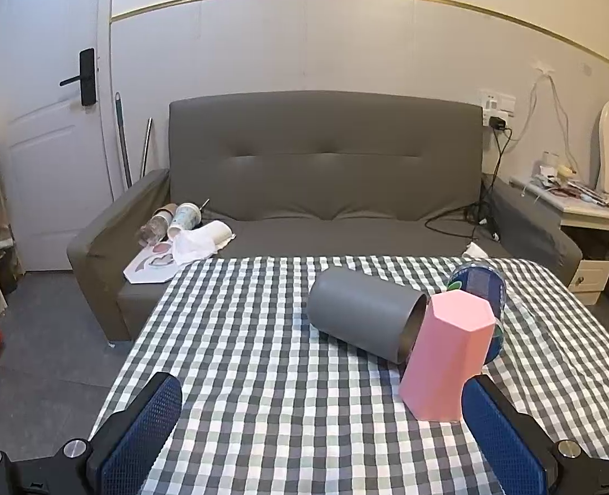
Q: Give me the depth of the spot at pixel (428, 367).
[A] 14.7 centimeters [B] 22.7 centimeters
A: [B] 22.7 centimeters
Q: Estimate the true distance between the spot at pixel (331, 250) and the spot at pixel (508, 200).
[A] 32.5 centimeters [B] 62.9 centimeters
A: [B] 62.9 centimeters
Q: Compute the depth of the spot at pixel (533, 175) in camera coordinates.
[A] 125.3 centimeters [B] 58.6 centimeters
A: [A] 125.3 centimeters
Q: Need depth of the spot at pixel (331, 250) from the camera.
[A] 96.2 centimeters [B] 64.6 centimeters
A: [A] 96.2 centimeters
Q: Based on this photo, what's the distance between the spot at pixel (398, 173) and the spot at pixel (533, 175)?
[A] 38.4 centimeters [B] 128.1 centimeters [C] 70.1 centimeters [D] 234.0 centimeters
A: [C] 70.1 centimeters
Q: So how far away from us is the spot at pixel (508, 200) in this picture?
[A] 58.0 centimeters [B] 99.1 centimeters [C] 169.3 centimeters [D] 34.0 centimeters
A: [B] 99.1 centimeters
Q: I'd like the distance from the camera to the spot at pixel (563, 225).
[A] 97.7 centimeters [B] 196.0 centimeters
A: [A] 97.7 centimeters
